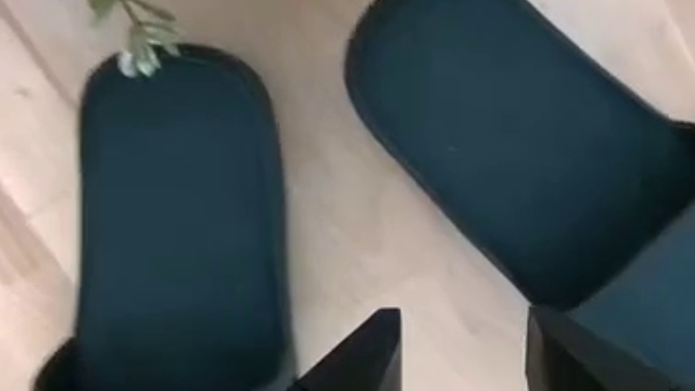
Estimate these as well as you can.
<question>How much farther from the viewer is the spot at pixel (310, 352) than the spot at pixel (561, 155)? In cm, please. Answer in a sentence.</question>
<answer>Depth difference is 4.6 cm.</answer>
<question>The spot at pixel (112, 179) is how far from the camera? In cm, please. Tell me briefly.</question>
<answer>Estimated at 23.8 cm.</answer>
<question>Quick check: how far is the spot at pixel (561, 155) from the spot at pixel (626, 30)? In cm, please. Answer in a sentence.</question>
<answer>They're about 6.6 cm apart.</answer>
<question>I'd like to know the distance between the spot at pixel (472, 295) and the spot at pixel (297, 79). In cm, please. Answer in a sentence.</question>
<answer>That's roughly 12.2 cm.</answer>
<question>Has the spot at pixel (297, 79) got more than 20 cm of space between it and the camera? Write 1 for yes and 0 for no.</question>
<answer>1</answer>
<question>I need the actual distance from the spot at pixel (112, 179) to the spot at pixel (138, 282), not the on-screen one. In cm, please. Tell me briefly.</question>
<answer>4.2 cm or so.</answer>
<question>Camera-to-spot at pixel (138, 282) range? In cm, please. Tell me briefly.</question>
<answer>24.7 cm.</answer>
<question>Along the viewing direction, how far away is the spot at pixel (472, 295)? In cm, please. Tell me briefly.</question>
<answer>Maybe 26.9 cm.</answer>
